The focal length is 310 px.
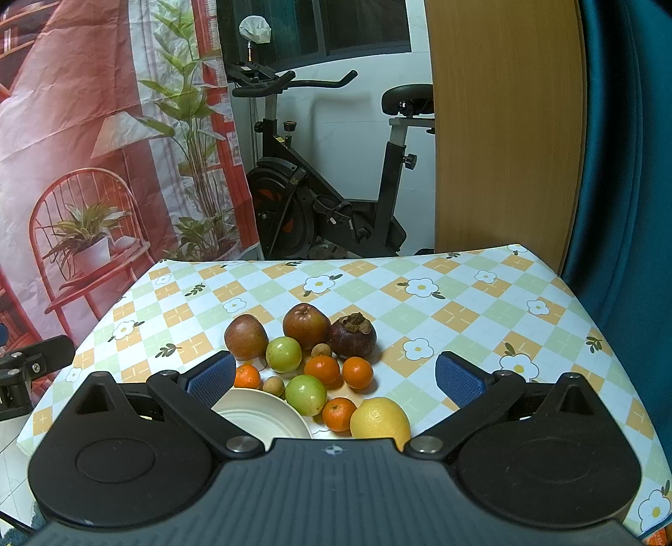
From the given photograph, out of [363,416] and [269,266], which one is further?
[269,266]

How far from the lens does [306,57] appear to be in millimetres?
1261

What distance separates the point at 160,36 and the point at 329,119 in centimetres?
80.6

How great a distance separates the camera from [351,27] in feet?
3.559

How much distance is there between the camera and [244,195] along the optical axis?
122.0 cm

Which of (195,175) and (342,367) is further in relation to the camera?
(195,175)

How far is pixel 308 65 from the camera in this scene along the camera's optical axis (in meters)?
1.167

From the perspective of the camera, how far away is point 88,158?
67.0 cm

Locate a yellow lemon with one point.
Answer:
[380,419]

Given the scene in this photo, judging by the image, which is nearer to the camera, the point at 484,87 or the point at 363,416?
the point at 363,416

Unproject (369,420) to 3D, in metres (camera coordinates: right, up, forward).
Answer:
(0.033, -0.126, 0.267)

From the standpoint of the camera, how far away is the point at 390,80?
41.00 inches

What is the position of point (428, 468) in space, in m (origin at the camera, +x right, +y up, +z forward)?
(0.018, -0.035, 0.050)

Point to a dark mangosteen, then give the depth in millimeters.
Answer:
(352,335), 367 millimeters

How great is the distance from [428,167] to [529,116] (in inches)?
29.00

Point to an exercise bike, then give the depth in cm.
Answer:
(319,202), 119.3 cm

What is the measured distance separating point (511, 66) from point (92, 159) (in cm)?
107.6

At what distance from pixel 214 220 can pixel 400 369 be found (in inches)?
39.16

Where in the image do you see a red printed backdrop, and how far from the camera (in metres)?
(84, 147), 0.646 metres

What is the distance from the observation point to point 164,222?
96.4cm

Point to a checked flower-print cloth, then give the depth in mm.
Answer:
(454, 311), 453 mm

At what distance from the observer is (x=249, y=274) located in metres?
0.602

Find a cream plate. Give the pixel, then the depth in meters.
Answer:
[263,417], 0.323 meters
